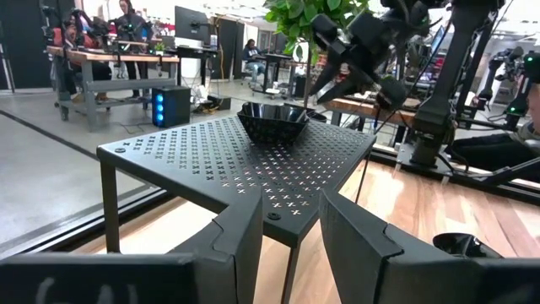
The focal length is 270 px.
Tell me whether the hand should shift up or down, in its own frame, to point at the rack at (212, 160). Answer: The gripper should go down.
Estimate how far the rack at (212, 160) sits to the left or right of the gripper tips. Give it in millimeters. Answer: 72 millimeters to the left.
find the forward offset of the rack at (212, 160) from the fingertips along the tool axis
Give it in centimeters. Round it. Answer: 16 centimeters from the fingertips.
